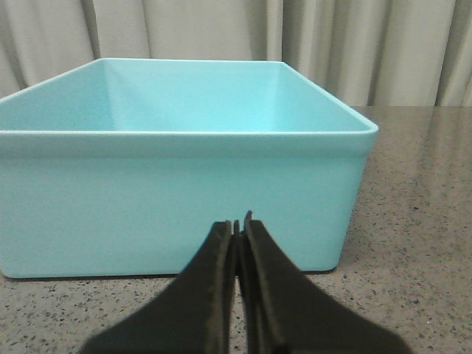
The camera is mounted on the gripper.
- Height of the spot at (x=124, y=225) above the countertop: 43 mm
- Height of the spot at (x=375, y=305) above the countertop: 0 mm
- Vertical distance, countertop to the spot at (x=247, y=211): 52 mm
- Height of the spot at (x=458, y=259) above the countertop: 0 mm
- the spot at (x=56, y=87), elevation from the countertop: 95 mm
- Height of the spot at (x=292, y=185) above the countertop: 70 mm
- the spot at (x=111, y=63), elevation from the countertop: 97 mm
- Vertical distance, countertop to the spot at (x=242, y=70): 90 mm
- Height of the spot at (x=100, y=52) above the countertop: 93 mm
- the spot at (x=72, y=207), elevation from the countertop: 56 mm
